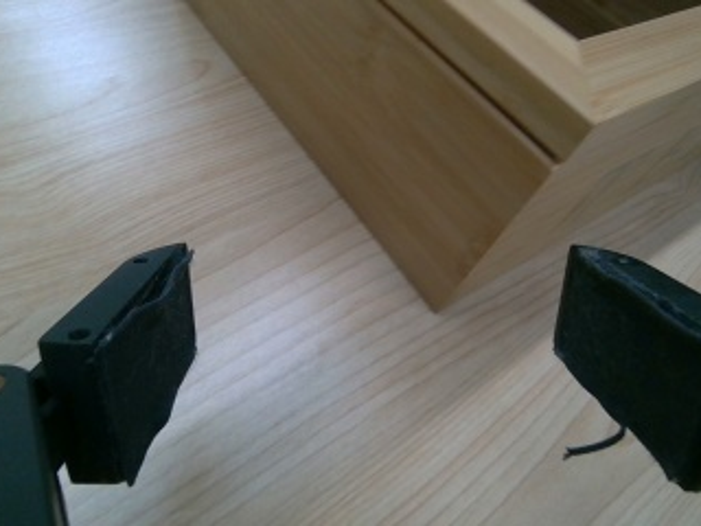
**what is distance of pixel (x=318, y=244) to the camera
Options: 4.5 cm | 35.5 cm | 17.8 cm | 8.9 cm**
17.8 cm

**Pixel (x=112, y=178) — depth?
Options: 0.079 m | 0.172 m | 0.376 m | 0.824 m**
0.172 m

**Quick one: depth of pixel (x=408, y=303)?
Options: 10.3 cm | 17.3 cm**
17.3 cm

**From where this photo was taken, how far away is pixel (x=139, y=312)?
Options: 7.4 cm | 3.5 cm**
7.4 cm

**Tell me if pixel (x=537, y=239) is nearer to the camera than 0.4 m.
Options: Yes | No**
Yes

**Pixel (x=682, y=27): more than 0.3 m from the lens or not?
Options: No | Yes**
No

